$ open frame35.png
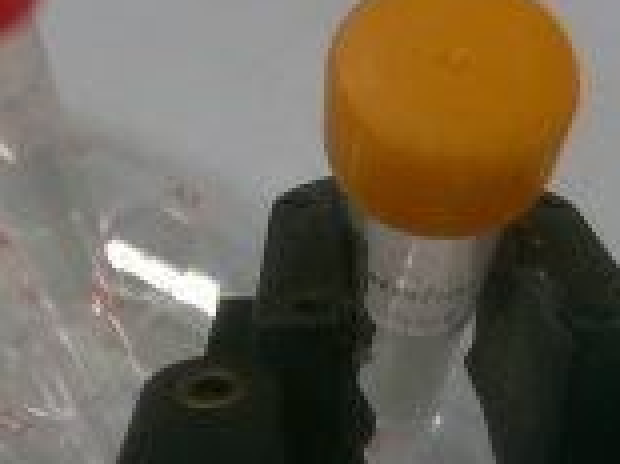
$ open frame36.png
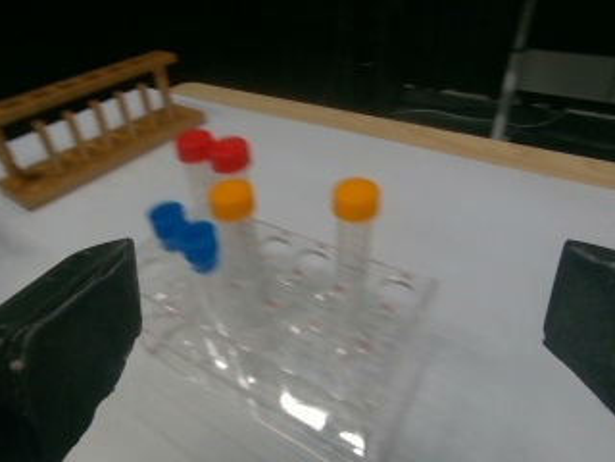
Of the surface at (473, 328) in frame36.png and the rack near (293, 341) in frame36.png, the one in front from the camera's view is the rack near (293, 341) in frame36.png.
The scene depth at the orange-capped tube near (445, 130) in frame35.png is 5.9 cm.
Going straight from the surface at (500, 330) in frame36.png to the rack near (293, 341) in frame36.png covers 15.4 cm.
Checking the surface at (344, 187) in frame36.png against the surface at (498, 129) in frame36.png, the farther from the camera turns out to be the surface at (498, 129) in frame36.png.
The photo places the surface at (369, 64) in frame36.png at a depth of 164.8 cm.
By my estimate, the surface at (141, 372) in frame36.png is 25.4 cm from the camera.
